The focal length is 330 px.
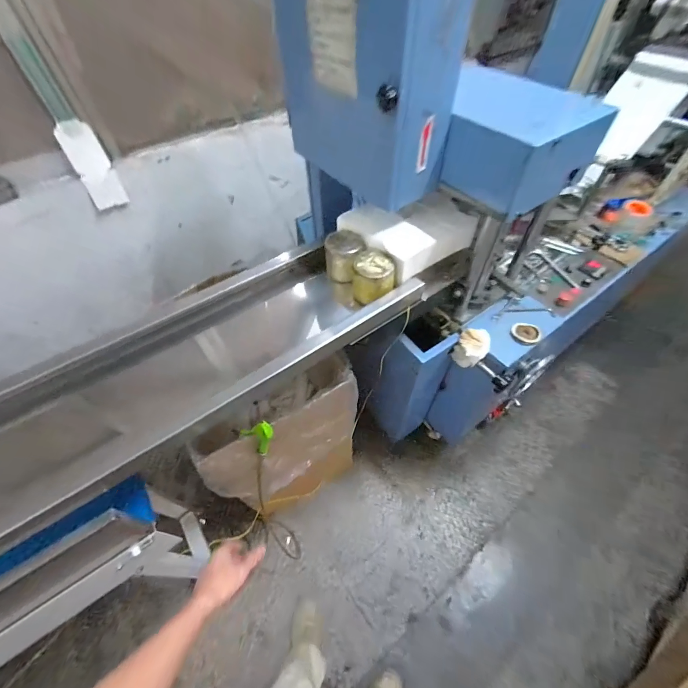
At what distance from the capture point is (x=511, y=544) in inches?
53.06

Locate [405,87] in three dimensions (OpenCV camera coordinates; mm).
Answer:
(106, -442, 562)

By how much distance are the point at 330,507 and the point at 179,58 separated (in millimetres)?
1837

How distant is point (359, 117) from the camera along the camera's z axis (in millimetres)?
667

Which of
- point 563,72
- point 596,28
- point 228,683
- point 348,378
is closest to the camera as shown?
point 348,378

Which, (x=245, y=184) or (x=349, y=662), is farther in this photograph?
(x=245, y=184)

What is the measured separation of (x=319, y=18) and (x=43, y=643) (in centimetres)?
184.2

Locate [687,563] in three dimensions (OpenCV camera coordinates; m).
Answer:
(1.349, 0.860, 1.280)

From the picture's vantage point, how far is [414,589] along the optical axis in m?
1.296

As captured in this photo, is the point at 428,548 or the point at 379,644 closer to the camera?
the point at 379,644

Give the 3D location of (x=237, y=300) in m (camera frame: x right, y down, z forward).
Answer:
(-0.278, -0.113, 0.854)

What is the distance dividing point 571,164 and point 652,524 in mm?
1563

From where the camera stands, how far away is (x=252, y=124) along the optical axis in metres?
1.341

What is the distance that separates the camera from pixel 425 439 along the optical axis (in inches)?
59.92

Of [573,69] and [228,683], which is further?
[573,69]

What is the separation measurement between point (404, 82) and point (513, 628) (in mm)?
1737

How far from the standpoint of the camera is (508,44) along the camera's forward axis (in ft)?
5.709

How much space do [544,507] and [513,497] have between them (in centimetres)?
12.3

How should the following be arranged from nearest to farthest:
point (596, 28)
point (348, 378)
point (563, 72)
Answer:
point (348, 378), point (596, 28), point (563, 72)

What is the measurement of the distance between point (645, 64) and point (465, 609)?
84.99 inches

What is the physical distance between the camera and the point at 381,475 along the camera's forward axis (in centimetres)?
149.4

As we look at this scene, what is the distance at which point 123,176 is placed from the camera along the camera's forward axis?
3.999 ft

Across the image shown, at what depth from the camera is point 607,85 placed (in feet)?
4.314
